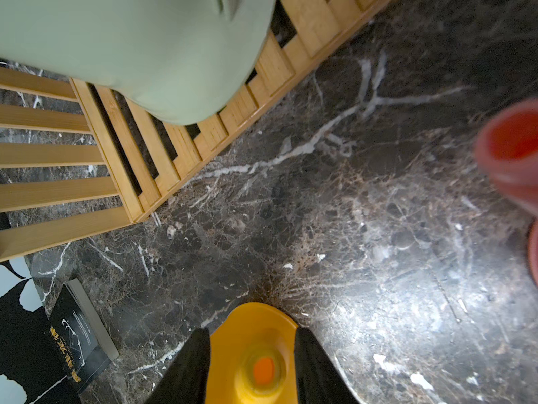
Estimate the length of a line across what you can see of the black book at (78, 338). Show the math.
Actual size ≈ 14.4 cm
Endpoints: (57, 300), (98, 374)
Size in pixels = √((98 − 57)² + (374 − 300)²) = 85 px
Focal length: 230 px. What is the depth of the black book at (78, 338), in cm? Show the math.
Distance = focal length × actual size / size in pixels = 230 × 14.4 / 85 = 39.0 cm
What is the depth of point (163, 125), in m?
0.213
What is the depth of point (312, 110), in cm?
16.0
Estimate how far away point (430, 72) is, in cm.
12.6
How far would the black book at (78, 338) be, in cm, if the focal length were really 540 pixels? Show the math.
Distance = focal length × actual size / size in pixels = 540 × 14.4 / 85 = 91.5 cm
